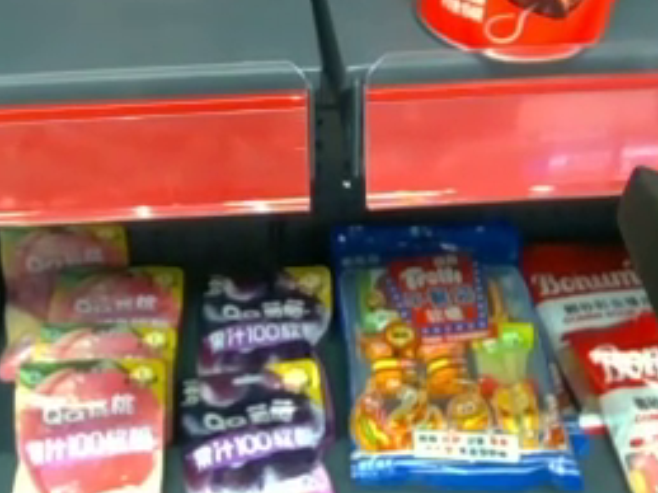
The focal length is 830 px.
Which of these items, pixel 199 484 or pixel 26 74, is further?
pixel 199 484

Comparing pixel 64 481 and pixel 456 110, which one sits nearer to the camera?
pixel 456 110

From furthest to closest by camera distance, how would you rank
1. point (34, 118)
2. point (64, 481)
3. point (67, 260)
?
point (67, 260) > point (64, 481) > point (34, 118)

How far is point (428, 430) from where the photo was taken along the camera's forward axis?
59.6cm

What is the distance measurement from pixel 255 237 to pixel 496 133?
452 mm

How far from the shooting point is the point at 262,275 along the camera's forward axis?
2.250ft

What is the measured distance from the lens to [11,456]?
23.35 inches

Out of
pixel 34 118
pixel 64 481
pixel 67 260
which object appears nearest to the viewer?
pixel 34 118

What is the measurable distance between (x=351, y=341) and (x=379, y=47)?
0.381 metres

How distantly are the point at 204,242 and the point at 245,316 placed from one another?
85 mm

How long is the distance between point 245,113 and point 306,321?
40.7cm

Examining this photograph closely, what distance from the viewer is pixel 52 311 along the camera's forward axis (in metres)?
0.641

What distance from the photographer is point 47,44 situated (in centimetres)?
27.3

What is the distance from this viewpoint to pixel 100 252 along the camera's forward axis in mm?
663

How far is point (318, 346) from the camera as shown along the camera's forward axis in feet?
2.145

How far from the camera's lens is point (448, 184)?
0.278 meters

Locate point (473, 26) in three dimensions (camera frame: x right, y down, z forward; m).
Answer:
(0.045, -0.070, 0.272)

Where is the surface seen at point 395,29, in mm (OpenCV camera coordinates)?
(22, -74, 287)

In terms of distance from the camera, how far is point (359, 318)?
0.647 m

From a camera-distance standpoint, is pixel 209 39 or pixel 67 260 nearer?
pixel 209 39

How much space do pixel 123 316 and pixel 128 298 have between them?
16 millimetres

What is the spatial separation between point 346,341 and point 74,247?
23.2 centimetres

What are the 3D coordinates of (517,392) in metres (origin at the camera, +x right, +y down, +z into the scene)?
(0.133, 0.105, 0.621)
